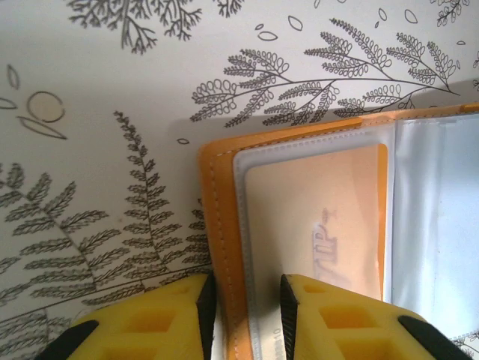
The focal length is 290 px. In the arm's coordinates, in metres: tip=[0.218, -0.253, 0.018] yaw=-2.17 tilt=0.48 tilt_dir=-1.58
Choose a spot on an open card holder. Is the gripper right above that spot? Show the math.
Open card holder: at (225, 226)
Spot straight below the gripper: (247, 287)
Gap right in the picture ≈ -0.007 m
Gap up in the picture ≈ 0.023 m
Picture right, in the arm's axes = (cos(yaw), sin(yaw)) = (cos(-2.17), sin(-2.17)) = (-0.564, -0.826)
Picture up, in the arm's axes = (-sin(yaw), cos(yaw)) = (0.826, -0.564)
Move = gap right * picture right + gap up * picture up = -0.007 * (-0.564, -0.826) + 0.023 * (0.826, -0.564) = (0.023, -0.007) m
Target = tip + move = (0.218, -0.253) + (0.023, -0.007) = (0.241, -0.260) m
Distance to move = sqrt(0.023^2 + (-0.007)^2) = 0.024 m
Lined up (within 0.02 m)? 0.024 >= 0.02, so no
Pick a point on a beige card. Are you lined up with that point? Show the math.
Beige card: at (314, 226)
Spot straight below the gripper: (247, 287)
Gap right in the picture ≈ 0.024 m
Gap up in the picture ≈ 0.019 m
Picture right, in the arm's axes = (cos(yaw), sin(yaw)) = (cos(-2.17), sin(-2.17)) = (-0.564, -0.826)
Picture up, in the arm's axes = (-sin(yaw), cos(yaw)) = (0.826, -0.564)
Move = gap right * picture right + gap up * picture up = 0.024 * (-0.564, -0.826) + 0.019 * (0.826, -0.564) = (0.002, -0.031) m
Target = tip + move = (0.218, -0.253) + (0.002, -0.031) = (0.220, -0.284) m
Distance to move = sqrt(0.002^2 + (-0.031)^2) = 0.031 m
Lined up (within 0.02 m)? 0.031 >= 0.02, so no
